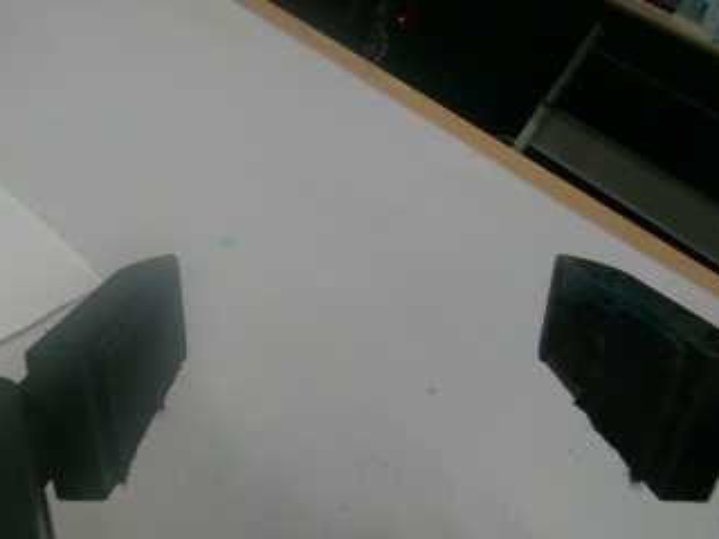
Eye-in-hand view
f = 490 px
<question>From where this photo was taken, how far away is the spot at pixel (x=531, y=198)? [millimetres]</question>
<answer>421 millimetres</answer>
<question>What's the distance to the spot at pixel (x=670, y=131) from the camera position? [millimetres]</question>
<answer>1384 millimetres</answer>
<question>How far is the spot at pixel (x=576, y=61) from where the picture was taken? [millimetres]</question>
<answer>1419 millimetres</answer>
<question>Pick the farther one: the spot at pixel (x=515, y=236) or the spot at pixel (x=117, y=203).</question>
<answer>the spot at pixel (x=515, y=236)</answer>
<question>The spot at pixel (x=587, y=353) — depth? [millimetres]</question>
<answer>87 millimetres</answer>
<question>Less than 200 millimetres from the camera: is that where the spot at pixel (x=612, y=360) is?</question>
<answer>yes</answer>
